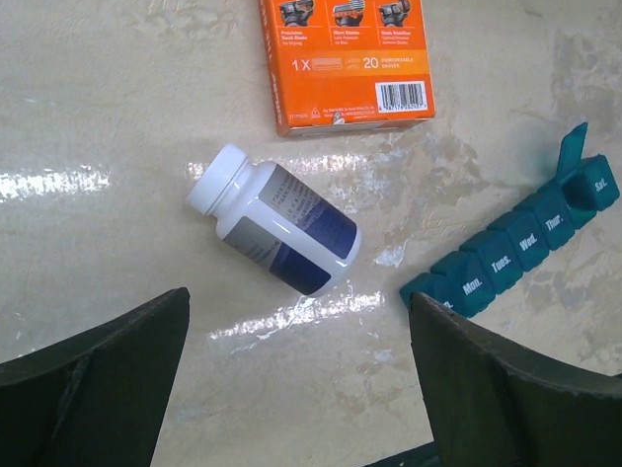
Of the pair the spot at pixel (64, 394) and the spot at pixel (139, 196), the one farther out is the spot at pixel (139, 196).
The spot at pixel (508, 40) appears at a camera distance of 11.4 inches.
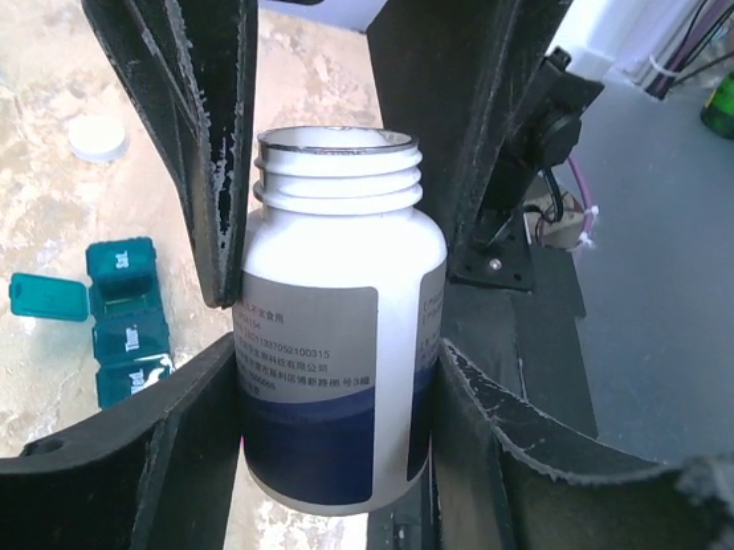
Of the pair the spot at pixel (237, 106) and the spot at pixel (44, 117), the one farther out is the spot at pixel (44, 117).
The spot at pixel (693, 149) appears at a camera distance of 22.9 inches.
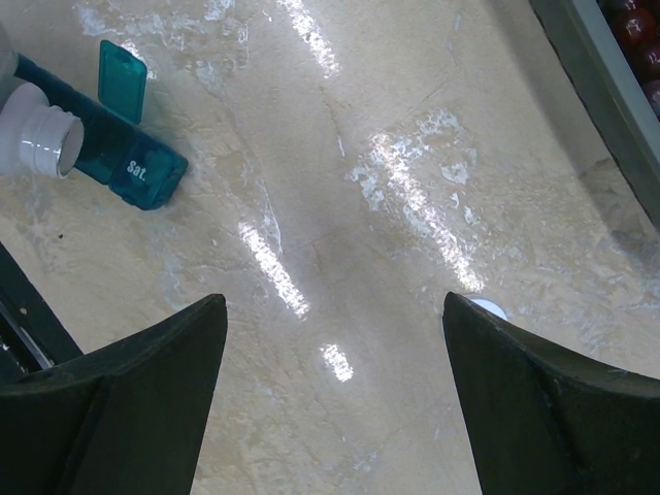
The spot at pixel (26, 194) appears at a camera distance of 10.5 inches.
